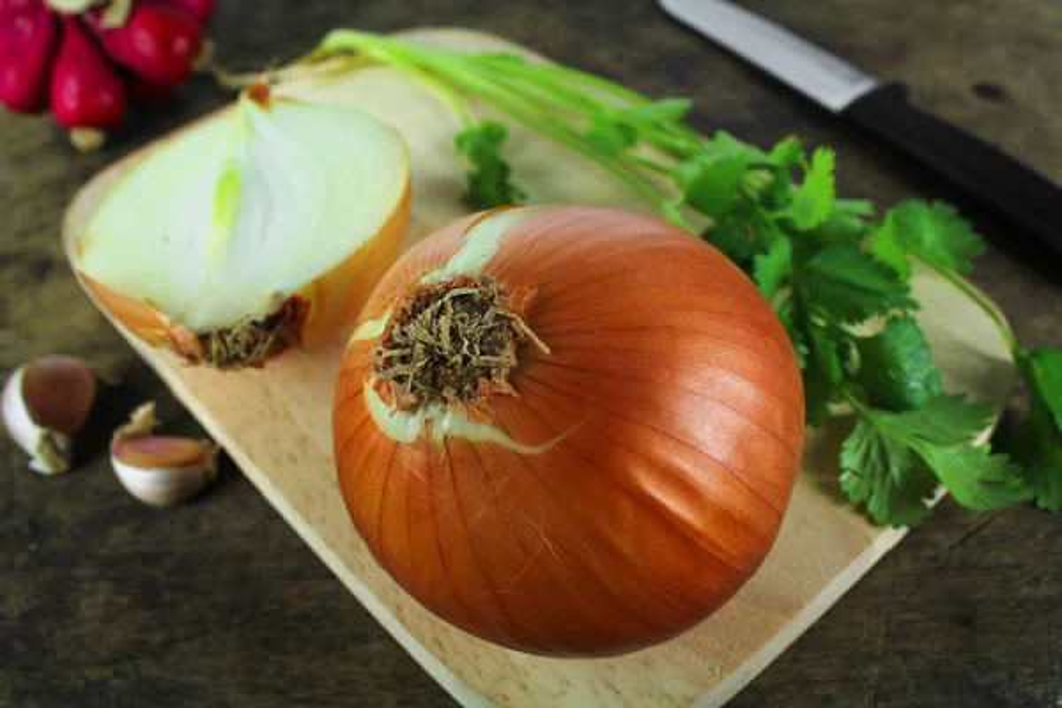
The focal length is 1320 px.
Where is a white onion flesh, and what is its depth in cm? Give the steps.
Location: (246, 209)
Opposite edges: (84, 273), (402, 146)
Size in the image = √((402 − 84)² + (273 − 146)²) = 342 px
Physical size ≈ 7.7 cm
Distance from the camera = focal length × physical size ÷ size in the image = 1320 × 7.7 ÷ 342 = 29.7 cm
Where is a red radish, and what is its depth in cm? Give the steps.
Location: (85, 87)
Opposite edges: (69, 16), (96, 146)
Size in the image = √((96 − 69)² + (146 − 16)²) = 133 px
Physical size ≈ 3.6 cm
Distance from the camera = focal length × physical size ÷ size in the image = 1320 × 3.6 ÷ 133 = 35.7 cm
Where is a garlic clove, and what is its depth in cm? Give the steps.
Location: (160, 462)
Opposite edges: (112, 439), (207, 484)
Size in the image = √((207 − 112)² + (484 − 439)²) = 105 px
Physical size ≈ 2.3 cm
Distance from the camera = focal length × physical size ÷ size in the image = 1320 × 2.3 ÷ 105 = 28.9 cm
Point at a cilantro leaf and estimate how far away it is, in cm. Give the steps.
Location: (926, 459)
Opposite edges: (841, 457), (1020, 468)
Size in the image = √((1020 − 841)² + (468 − 457)²) = 179 px
Physical size ≈ 3.6 cm
Distance from the camera = focal length × physical size ÷ size in the image = 1320 × 3.6 ÷ 179 = 26.5 cm
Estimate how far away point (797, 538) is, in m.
0.27
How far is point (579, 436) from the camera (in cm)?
21.6
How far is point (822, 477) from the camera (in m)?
0.28
